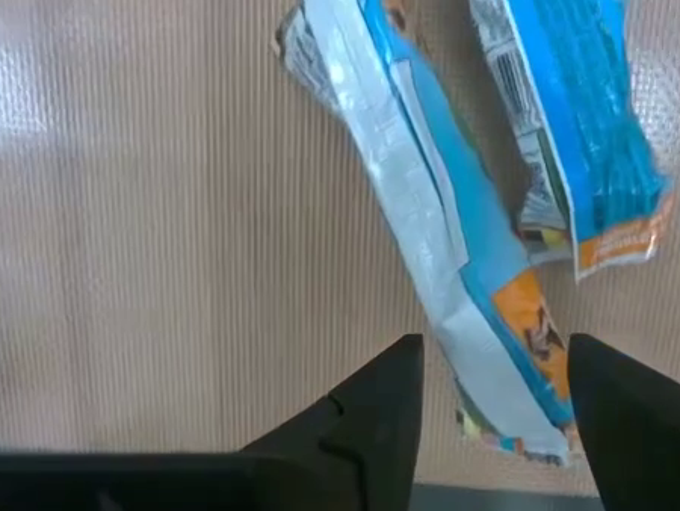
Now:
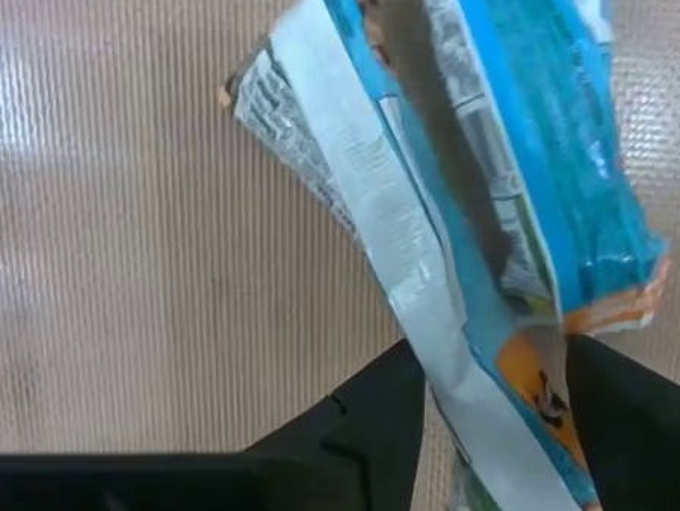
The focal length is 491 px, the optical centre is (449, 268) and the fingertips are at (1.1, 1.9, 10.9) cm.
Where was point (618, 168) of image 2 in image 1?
[630, 102]
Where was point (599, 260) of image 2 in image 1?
[610, 191]
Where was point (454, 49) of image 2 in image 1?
out of view
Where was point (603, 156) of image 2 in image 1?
[617, 92]
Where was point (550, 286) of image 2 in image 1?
[567, 214]
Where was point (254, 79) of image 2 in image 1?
[294, 36]
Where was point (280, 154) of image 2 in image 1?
[323, 105]
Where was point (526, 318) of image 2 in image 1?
[539, 254]
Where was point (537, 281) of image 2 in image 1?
[555, 211]
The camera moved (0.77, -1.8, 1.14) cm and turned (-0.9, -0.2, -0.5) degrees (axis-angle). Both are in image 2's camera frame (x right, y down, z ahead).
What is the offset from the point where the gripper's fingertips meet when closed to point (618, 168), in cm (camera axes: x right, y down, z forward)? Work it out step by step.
In image 1: (630, 102)
Lens distortion: small
With the camera's turn undone = (630, 102) rotated by (0.9, 0.2, 0.5) degrees = (634, 95)
Shift in y = 95 - 168 = -73 px
Pixels from centre = 95 - 268 = -173 px
Depth = (focal length * move down - pixels from centre * move ahead) / shift = (491 * (-1.8) - (-173) * 1.14) / (-73) = (-883.8 - (-197.22)) / (-73) = -686.58 / (-73) = 9.4 cm
Right of the camera = (x - centre x) * depth / focal length = (618 - 449) * 9.4 / 491 = 3.2 cm
Down from the camera = (y - centre y) * depth / focal length = (168 - 268) * 9.4 / 491 = -1.9 cm
Offset = (right, down, depth) - fingertips = (3.2, -1.9, 9.4) - (1.1, 1.9, 10.9) = (2.1, -3.8, -1.5) cm
Between the fingers? no
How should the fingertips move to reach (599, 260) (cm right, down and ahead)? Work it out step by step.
In image 1: (610, 191)
Lens distortion: small
With the camera's turn undone = (610, 191) rotated by (0.9, 0.2, 0.5) degrees = (613, 184)
Shift in y = 184 - 260 = -76 px
Pixels from centre = 184 - 268 = -84 px
Depth = (focal length * move down - pixels from centre * move ahead) / shift = (491 * (-1.8) - (-84) * 1.14) / (-76) = (-883.8 - (-95.76)) / (-76) = -788.04 / (-76) = 10.4 cm
Right of the camera = (x - centre x) * depth / focal length = (599 - 449) * 10.4 / 491 = 3.2 cm
Down from the camera = (y - centre y) * depth / focal length = (260 - 268) * 10.4 / 491 = -0.2 cm
Offset = (right, down, depth) - fingertips = (3.2, -0.2, 10.4) - (1.1, 1.9, 10.9) = (2.1, -2.1, -0.5) cm
Between the fingers? no
